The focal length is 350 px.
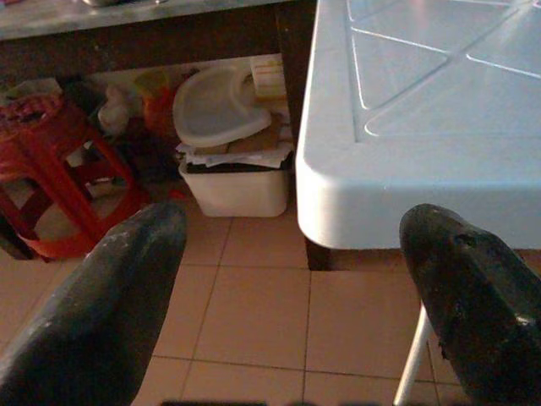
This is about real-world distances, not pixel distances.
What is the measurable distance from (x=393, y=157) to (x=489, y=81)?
8.9 cm

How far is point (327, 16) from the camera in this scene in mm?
319

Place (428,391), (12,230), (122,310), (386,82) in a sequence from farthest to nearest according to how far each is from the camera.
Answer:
1. (12,230)
2. (428,391)
3. (386,82)
4. (122,310)

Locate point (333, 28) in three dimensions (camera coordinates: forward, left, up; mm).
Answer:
(292, -51, 149)

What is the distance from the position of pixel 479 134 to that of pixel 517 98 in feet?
0.134

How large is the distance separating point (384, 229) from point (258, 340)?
30.14 inches

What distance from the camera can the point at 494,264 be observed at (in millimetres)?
66

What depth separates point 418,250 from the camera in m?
0.091

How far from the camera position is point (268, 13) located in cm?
48.4

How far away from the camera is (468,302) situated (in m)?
0.069

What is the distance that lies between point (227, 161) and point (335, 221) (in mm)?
792

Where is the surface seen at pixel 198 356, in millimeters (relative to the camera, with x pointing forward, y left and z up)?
(833, 183, -373)

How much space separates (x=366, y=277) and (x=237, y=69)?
2.483ft

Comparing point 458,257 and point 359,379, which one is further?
point 359,379

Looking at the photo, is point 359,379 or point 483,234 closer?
point 483,234

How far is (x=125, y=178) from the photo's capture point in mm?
1106

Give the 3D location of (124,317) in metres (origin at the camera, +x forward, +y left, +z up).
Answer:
(0.063, 0.027, -0.021)

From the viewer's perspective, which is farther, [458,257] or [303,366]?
[303,366]

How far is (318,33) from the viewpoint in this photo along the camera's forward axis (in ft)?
0.939

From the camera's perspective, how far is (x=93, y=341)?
0.187ft

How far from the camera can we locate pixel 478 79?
0.621 ft

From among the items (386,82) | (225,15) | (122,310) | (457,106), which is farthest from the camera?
(225,15)

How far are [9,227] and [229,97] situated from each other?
2.578ft
